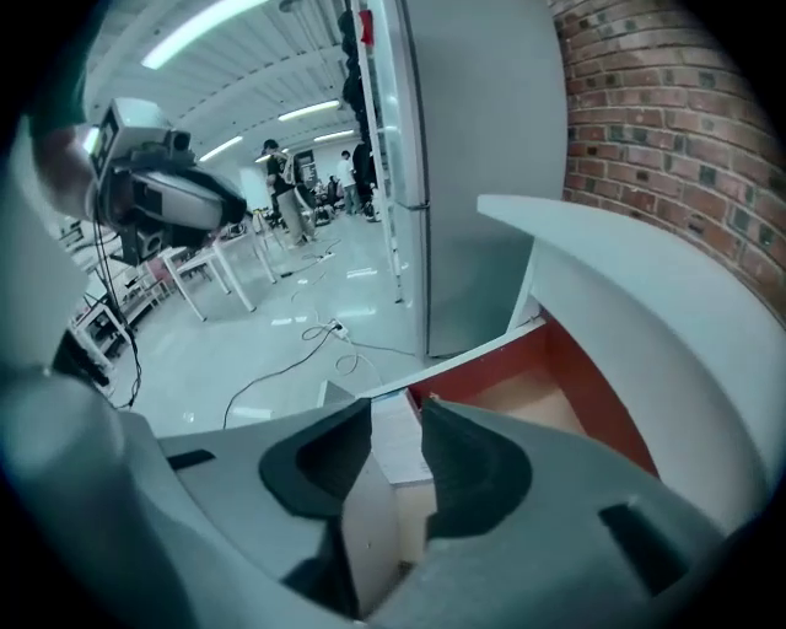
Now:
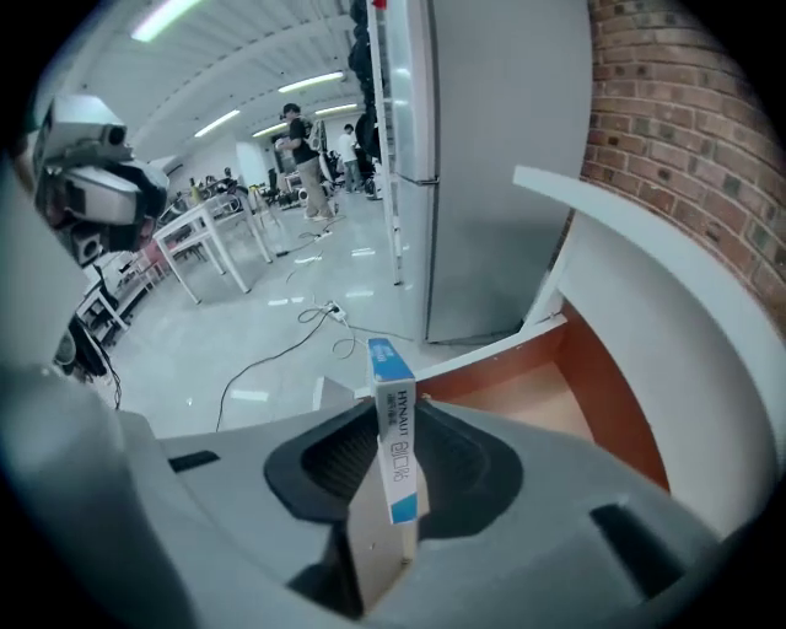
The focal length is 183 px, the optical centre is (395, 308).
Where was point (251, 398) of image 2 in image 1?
[255, 416]
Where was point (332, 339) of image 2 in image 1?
[335, 356]
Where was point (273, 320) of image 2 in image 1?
[277, 338]
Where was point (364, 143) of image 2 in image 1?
[361, 168]
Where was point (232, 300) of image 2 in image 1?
[238, 318]
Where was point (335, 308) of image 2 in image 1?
[338, 326]
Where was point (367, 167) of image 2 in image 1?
[366, 191]
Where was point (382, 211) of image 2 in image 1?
[381, 233]
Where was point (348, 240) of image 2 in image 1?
[349, 260]
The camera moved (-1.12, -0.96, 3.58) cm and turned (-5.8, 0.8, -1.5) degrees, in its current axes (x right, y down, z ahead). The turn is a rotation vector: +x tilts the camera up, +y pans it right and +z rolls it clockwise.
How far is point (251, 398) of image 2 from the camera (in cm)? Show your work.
Same point in image 1: (255, 416)
Lens distortion: too large to triangulate
Depth: about 70.9 cm
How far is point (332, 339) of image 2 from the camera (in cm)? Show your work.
Same point in image 1: (335, 356)
Lens distortion: small
With the camera's turn undone = (335, 356) rotated by (5.8, -0.8, 1.5) degrees = (332, 335)
Disparity in y = 335 - 339 = -4 px, too small to triangulate
Depth: about 95.0 cm
